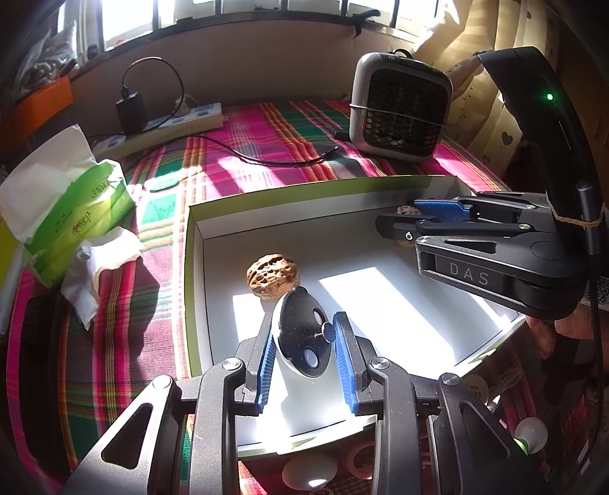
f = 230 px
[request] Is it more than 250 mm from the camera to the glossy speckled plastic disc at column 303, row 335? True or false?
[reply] False
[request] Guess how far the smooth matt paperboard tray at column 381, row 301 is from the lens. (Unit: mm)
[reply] 144 mm
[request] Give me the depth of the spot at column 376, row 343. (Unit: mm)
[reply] 127 mm
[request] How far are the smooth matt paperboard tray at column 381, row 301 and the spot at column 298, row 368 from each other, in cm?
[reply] 7.5 cm
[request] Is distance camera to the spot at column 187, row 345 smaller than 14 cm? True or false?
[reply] True
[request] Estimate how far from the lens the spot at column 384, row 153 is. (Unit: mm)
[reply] 250 mm
